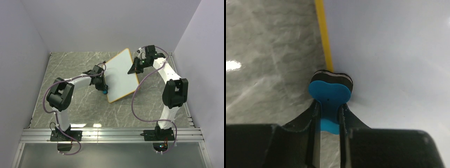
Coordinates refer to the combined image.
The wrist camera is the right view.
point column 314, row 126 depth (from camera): 0.076 m
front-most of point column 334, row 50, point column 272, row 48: point column 272, row 48
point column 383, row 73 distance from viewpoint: 0.105 m
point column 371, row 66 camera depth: 0.103 m
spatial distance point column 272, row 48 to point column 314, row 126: 0.078 m
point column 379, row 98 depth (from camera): 0.116 m
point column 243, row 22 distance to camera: 0.098 m
